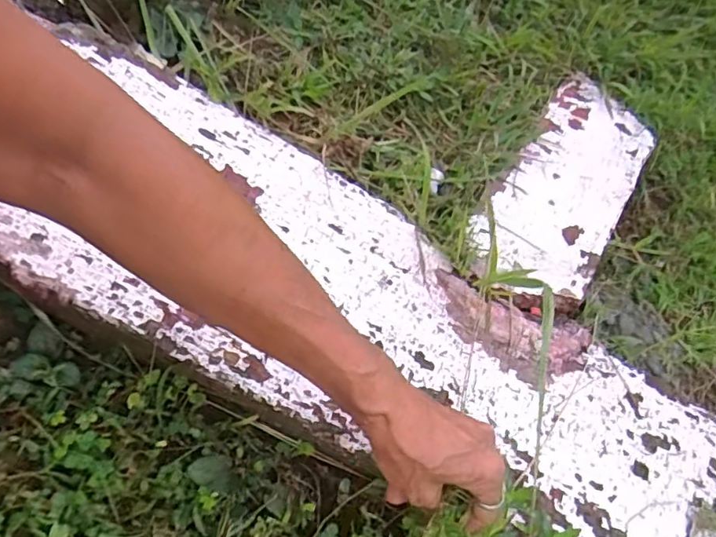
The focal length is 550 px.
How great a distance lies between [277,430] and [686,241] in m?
0.59

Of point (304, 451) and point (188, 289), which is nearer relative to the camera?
point (188, 289)

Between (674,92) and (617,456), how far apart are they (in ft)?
1.98

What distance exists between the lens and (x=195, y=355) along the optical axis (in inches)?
14.75

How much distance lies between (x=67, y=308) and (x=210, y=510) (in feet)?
0.55

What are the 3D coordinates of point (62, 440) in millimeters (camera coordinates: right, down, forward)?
(-191, 112, 373)

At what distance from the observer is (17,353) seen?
0.40m

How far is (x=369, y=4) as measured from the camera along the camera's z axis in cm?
70.4

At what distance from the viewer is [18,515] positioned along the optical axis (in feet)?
1.19

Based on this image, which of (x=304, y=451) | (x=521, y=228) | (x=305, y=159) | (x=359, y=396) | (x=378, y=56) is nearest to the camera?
(x=359, y=396)

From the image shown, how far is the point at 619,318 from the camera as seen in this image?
22.82 inches

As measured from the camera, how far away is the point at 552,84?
694mm

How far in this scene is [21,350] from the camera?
15.77 inches

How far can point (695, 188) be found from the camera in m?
0.73

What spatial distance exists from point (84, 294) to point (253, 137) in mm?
181

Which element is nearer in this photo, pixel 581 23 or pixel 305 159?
pixel 305 159

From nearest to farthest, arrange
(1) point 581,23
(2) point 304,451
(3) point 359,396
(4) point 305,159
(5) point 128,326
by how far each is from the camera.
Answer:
(3) point 359,396
(5) point 128,326
(2) point 304,451
(4) point 305,159
(1) point 581,23

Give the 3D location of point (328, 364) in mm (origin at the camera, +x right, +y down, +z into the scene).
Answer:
(-15, 49, 281)

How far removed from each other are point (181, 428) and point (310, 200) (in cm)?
19.9

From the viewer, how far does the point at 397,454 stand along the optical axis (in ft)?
0.99

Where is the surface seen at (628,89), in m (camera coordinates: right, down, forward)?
(0.355, -0.234, 0.698)

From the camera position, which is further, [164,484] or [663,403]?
[663,403]

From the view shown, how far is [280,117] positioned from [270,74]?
5.8 centimetres
